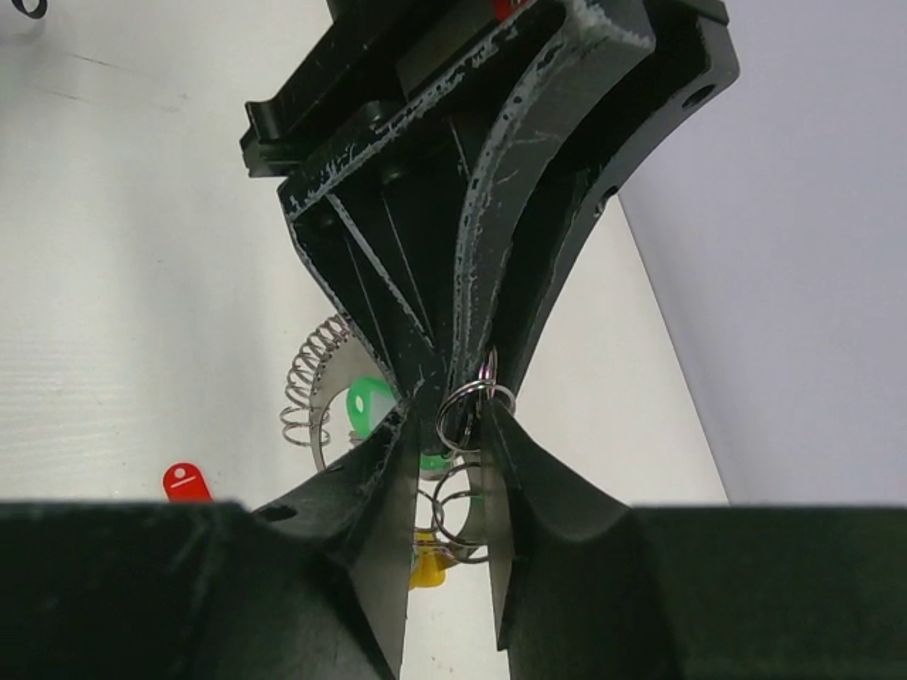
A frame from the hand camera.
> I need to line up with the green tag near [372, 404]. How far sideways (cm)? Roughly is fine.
3 cm to the left
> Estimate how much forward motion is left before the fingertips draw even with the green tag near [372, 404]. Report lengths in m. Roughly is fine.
0.02 m
